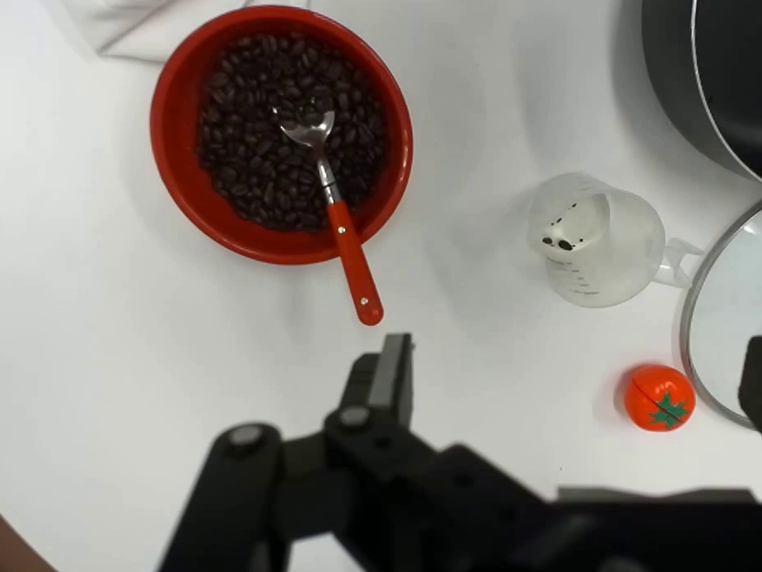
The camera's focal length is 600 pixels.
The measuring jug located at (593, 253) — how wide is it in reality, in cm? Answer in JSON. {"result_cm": 8.4}
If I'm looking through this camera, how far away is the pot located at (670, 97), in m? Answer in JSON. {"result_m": 0.402}
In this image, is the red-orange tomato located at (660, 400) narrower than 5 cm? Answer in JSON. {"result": false}
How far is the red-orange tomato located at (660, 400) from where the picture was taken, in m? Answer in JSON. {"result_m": 0.512}
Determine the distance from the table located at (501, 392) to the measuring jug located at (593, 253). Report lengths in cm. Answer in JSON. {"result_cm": 16.7}
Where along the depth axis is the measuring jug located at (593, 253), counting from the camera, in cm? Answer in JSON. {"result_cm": 44.3}
